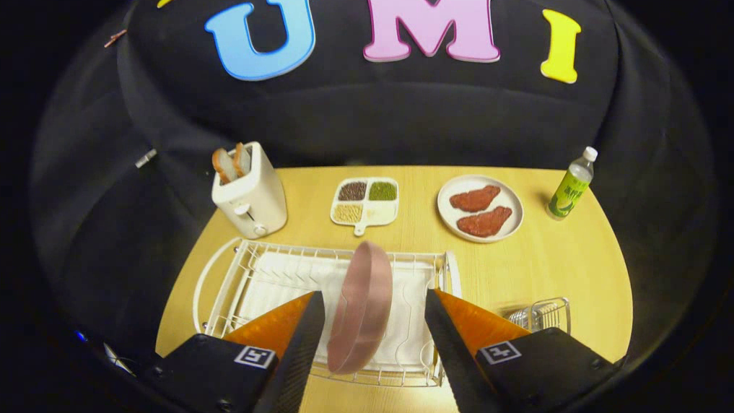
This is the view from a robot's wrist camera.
Need depth of the spot at [278, 71] from the camera.
[A] 48.6cm [B] 31.4cm [C] 116.3cm [D] 75.2cm
-> [A]
Determine whether the spot at [262, 354] or the spot at [420, 182] is closer to the camera.
[A] the spot at [420, 182] [B] the spot at [262, 354]
-> [B]
how about the spot at [455, 198], is it farther than 100cm from the camera
[A] No [B] Yes
-> [A]
Calculate the distance from the spot at [420, 182] to the spot at [426, 36].
[A] 108.0cm [B] 43.1cm [C] 68.2cm [D] 170.9cm
-> [B]
If you stretched a string from the spot at [457, 181] straight to the spot at [455, 198], how long would it be?
[A] 1.3cm [B] 5.9cm [C] 0.6cm [D] 2.8cm
-> [B]
